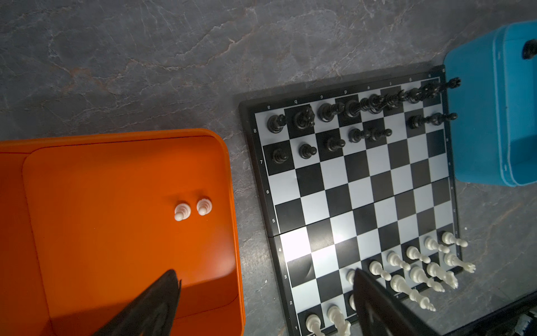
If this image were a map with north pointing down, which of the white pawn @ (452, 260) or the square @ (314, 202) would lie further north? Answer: The white pawn
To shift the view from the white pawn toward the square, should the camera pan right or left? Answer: Left
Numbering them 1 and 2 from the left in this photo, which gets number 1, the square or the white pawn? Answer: The square
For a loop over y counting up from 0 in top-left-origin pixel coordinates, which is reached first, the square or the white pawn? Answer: The square
